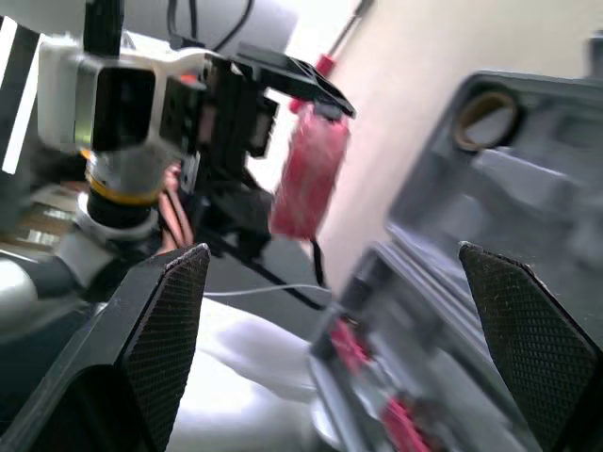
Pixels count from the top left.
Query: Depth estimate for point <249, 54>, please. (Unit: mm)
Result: 191
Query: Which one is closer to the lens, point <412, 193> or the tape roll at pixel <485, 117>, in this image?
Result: tape roll at pixel <485, 117>
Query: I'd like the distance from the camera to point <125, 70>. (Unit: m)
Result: 0.164
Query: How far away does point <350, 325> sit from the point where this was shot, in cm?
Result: 28.8
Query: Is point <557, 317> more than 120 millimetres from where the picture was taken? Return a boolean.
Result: false
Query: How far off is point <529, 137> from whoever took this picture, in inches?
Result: 8.0
